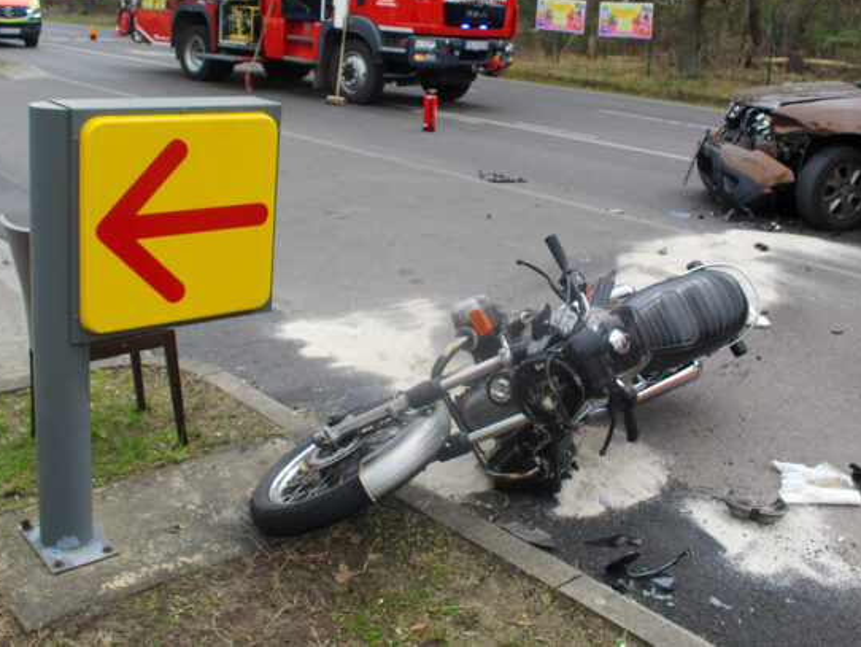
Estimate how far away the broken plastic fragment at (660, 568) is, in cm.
343.9
